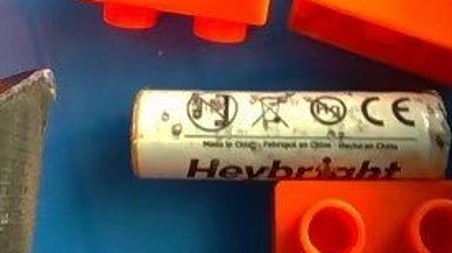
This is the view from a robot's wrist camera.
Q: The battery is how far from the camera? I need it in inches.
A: 3.8 inches
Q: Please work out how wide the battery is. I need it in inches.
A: 0.5 inches
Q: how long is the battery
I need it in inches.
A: 1.8 inches
